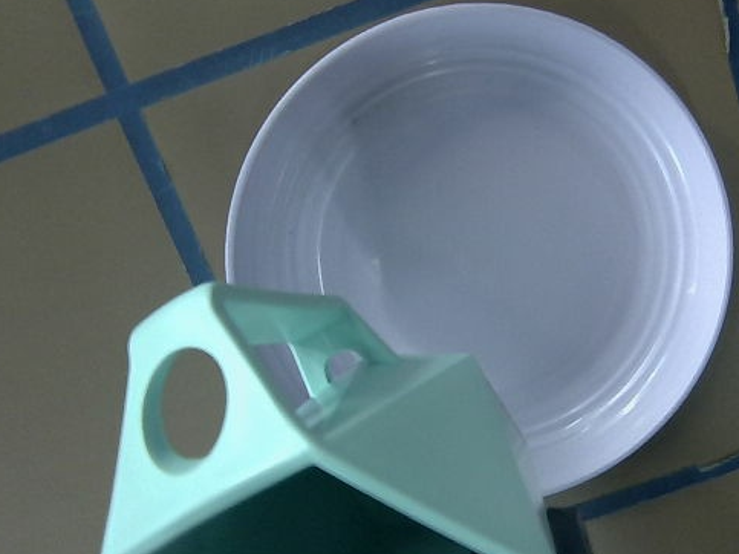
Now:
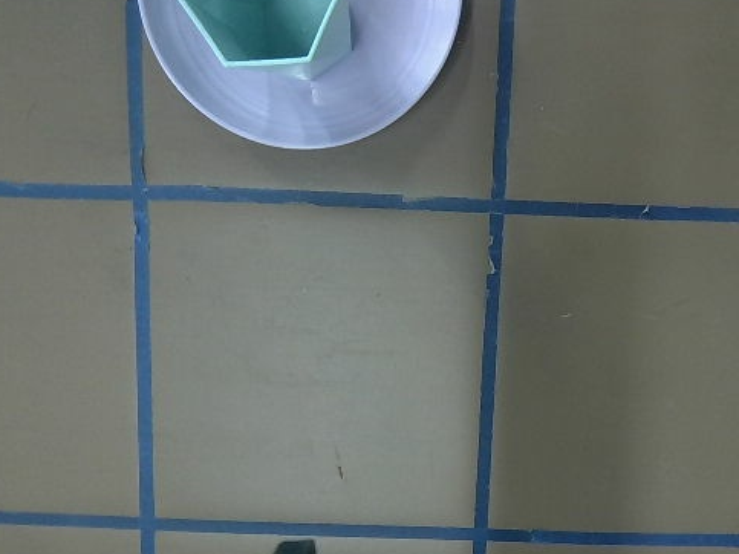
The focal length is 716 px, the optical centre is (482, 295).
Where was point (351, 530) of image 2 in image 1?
out of view
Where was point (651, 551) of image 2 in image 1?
out of view
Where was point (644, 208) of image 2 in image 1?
out of view
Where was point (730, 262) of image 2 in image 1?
out of view
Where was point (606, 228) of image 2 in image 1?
out of view
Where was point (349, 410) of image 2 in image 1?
out of view
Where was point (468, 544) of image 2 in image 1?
out of view
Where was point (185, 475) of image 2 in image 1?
out of view
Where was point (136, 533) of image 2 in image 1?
out of view
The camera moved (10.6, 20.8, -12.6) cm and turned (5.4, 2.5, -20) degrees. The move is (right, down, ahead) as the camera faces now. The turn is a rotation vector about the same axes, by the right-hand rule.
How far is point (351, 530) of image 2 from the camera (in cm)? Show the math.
Same point in image 1: out of view, so can't triangulate
Depth by eye ≈ 53.3 cm
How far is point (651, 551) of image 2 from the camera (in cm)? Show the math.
Same point in image 1: out of view, so can't triangulate
Depth by eye ≈ 54.2 cm
